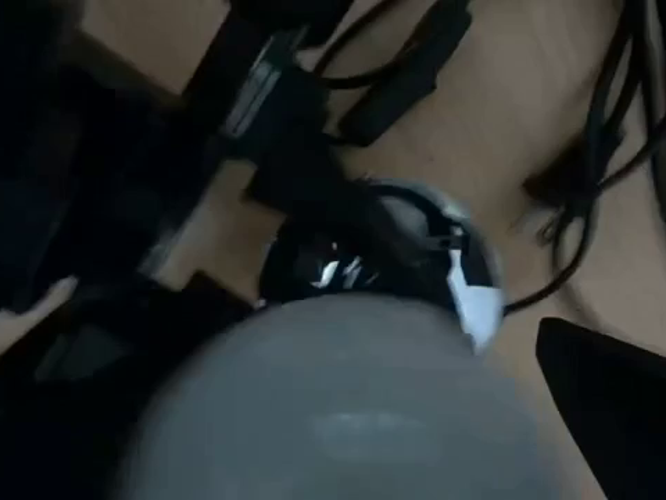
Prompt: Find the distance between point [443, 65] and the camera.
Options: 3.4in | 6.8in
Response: 6.8in

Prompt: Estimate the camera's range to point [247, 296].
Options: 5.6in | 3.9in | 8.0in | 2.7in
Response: 8.0in

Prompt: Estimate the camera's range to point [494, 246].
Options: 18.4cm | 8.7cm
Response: 18.4cm

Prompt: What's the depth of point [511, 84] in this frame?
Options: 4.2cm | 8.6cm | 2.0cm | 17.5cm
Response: 17.5cm

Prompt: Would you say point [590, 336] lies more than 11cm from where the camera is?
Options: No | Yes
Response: No

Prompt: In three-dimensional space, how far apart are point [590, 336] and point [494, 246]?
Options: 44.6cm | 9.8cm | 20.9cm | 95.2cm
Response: 9.8cm

